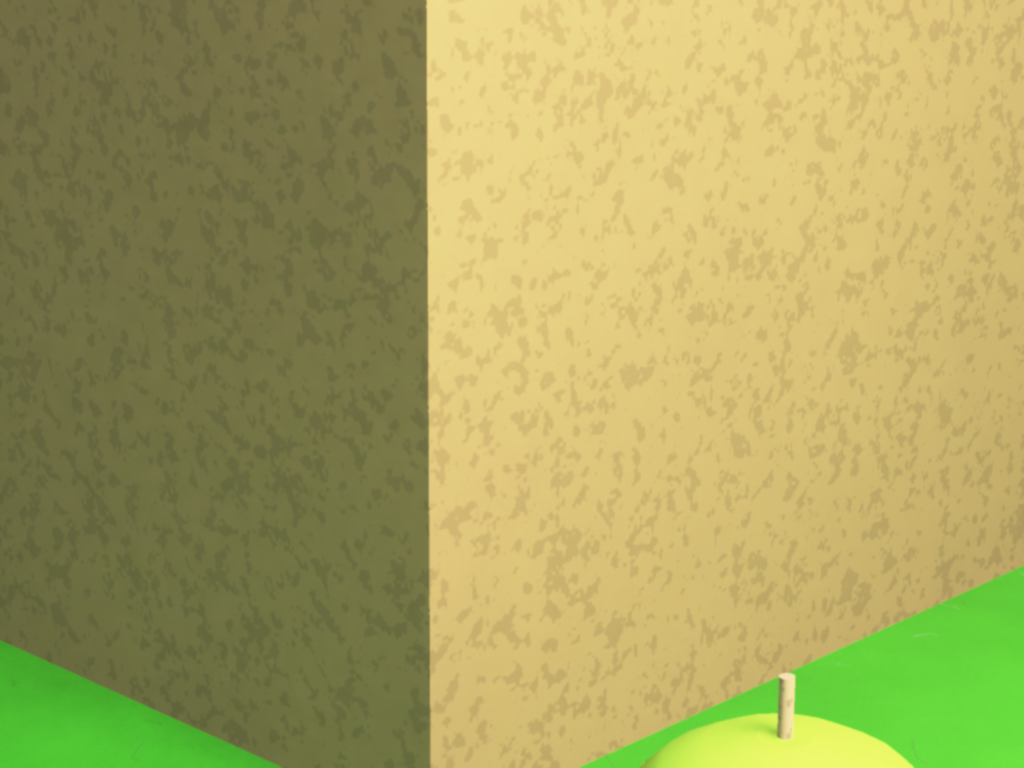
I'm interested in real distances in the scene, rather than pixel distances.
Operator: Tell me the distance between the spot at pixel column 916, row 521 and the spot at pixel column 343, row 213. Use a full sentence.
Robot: The 3D distance between the spot at pixel column 916, row 521 and the spot at pixel column 343, row 213 comes to 0.185 m.
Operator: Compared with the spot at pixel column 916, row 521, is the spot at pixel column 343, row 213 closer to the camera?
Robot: yes
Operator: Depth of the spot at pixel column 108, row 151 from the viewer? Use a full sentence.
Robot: Seen from the camera, the spot at pixel column 108, row 151 lies at a depth of 0.518 m.
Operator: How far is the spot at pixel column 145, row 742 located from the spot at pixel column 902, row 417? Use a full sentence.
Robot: The distance of the spot at pixel column 145, row 742 from the spot at pixel column 902, row 417 is about 0.184 m.
